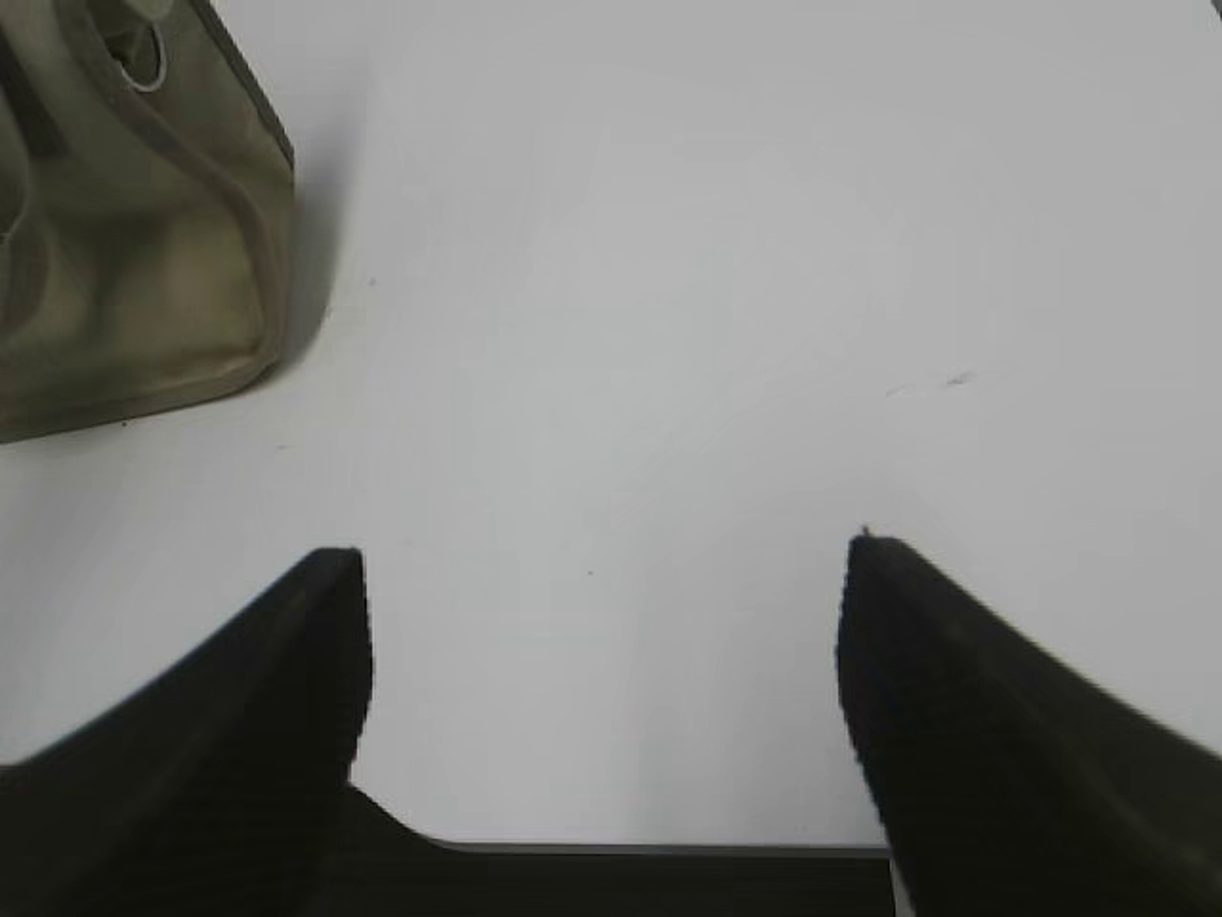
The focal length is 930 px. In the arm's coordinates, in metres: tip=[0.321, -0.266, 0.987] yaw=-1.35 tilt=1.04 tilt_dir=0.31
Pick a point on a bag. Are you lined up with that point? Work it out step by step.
Bag: at (134, 251)
Going straight down, the gripper lands at: (697, 888)
Gap right in the picture: about -0.215 m
Gap up in the picture: about 0.242 m
Picture right, in the arm's axes = (cos(yaw), sin(yaw)) = (cos(-1.35), sin(-1.35)) = (0.219, -0.976)
Picture up, in the arm's axes = (-sin(yaw), cos(yaw)) = (0.976, 0.219)
Move = gap right * picture right + gap up * picture up = -0.215 * (0.219, -0.976) + 0.242 * (0.976, 0.219) = (0.189, 0.263) m
Goal = tip + move = (0.321, -0.266) + (0.189, 0.263) = (0.510, -0.003) m
Length of the move = sqrt(0.189^2 + 0.263^2) = 0.324 m
Lined up (within 0.02 m)? 0.324 >= 0.02, so no
